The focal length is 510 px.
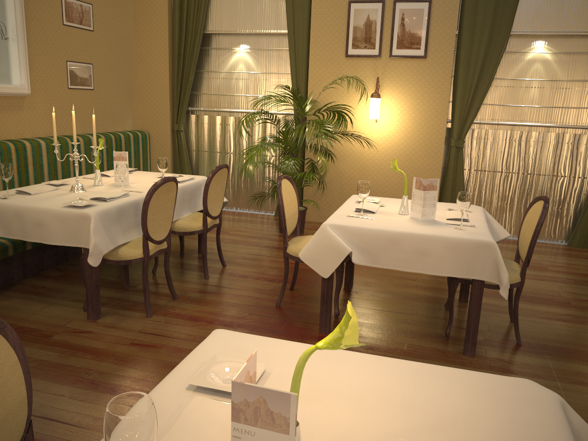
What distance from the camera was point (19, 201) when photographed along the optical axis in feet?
11.2

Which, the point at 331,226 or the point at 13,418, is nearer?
the point at 13,418

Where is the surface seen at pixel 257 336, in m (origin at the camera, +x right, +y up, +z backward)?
(-0.12, -0.37, -1.61)

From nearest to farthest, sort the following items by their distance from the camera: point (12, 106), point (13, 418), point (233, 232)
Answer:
point (13, 418), point (12, 106), point (233, 232)

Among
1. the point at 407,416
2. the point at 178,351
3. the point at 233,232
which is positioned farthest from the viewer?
the point at 233,232

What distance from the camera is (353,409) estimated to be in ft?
4.10

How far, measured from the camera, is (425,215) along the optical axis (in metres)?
3.34

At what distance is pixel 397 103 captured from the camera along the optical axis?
5916 mm

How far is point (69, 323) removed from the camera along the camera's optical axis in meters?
3.36

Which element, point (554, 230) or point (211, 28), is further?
point (211, 28)

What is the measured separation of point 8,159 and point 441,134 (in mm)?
4487

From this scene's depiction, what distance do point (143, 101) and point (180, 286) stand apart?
3.61m

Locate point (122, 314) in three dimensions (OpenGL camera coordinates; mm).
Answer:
(-1189, -653, -3521)

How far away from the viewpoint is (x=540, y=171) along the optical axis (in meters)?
5.81

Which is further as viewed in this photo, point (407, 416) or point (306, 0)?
point (306, 0)

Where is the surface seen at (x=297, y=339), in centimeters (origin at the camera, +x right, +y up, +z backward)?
(2, -76, -327)

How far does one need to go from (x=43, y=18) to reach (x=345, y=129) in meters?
3.43

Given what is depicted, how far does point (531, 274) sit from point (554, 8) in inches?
114

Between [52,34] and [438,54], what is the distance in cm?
413

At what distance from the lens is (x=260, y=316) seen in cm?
358

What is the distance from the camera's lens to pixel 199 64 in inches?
265

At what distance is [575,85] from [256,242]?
3.89 m

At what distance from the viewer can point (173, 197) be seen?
364 centimetres
